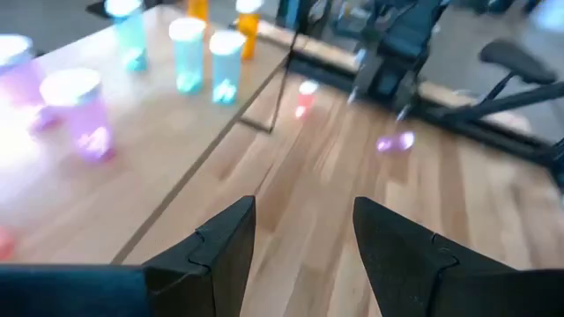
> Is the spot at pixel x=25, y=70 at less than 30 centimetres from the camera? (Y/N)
Y
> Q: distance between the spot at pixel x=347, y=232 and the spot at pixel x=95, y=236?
It comes to 29.4 centimetres.
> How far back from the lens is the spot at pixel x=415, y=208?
Roughly 43.2 centimetres.
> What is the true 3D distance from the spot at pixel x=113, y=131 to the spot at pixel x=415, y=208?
Just about 40.6 centimetres.
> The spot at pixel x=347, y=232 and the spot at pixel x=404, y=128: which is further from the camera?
It's the spot at pixel x=404, y=128.
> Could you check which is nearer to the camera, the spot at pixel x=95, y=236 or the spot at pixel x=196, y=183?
The spot at pixel x=95, y=236, it seems.
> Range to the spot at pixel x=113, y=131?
Roughly 23.0 centimetres from the viewpoint.
